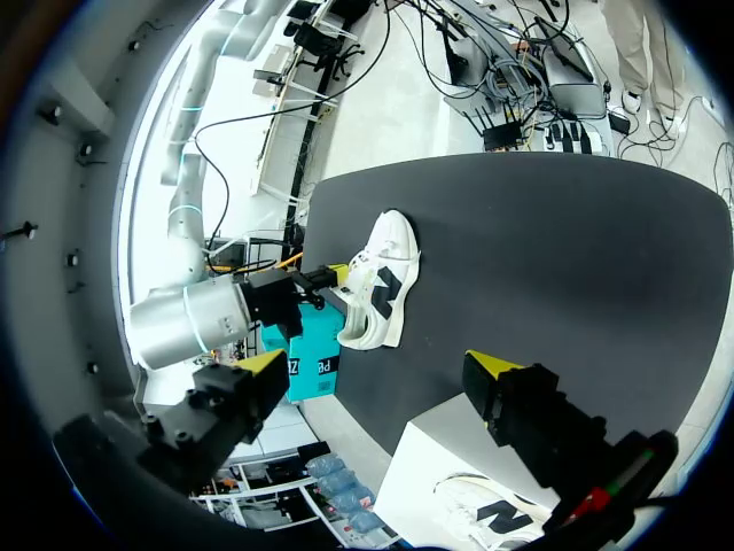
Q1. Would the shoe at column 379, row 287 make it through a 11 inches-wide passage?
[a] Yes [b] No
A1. [a] Yes

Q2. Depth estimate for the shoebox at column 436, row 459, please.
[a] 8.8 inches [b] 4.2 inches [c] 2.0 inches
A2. [a] 8.8 inches

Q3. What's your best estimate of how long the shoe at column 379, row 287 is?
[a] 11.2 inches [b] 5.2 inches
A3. [a] 11.2 inches

